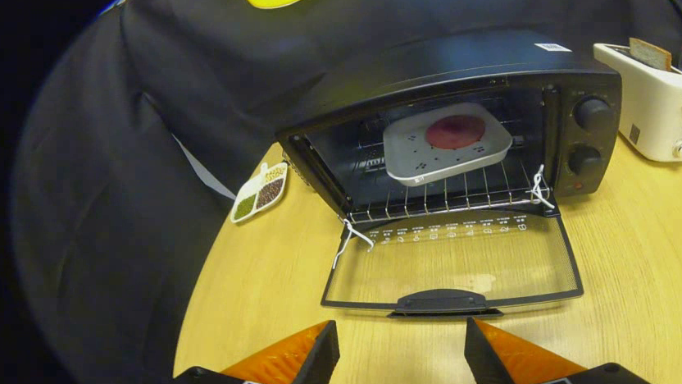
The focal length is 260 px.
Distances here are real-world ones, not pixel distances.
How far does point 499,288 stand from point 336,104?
0.839ft

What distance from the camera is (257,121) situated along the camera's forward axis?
2.520 feet

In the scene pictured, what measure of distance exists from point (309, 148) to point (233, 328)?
33.4 cm

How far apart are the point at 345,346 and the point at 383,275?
10.8 cm

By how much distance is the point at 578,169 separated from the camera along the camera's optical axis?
0.180 metres

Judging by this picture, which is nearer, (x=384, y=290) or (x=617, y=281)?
(x=617, y=281)

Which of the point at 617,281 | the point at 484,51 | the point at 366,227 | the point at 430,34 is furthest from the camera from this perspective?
the point at 430,34

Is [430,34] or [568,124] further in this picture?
[430,34]

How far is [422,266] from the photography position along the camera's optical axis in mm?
280

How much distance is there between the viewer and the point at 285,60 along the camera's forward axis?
0.618m

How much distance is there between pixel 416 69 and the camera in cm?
23.4

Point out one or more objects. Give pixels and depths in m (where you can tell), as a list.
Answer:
- white pop-up toaster [656, 101]
- black toaster oven [463, 73]: 0.181 m
- wooden table [660, 271]
- wire rack [446, 196]
- white square plate [446, 149]

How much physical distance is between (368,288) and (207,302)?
36.6 centimetres

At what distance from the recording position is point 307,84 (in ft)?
2.172

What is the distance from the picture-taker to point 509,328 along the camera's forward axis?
0.167m

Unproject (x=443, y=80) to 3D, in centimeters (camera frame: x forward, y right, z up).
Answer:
(18.2, 7.4, 10.4)

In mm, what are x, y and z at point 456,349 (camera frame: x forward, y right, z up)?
(180, 95, -162)

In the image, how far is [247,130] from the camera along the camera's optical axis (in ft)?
2.610
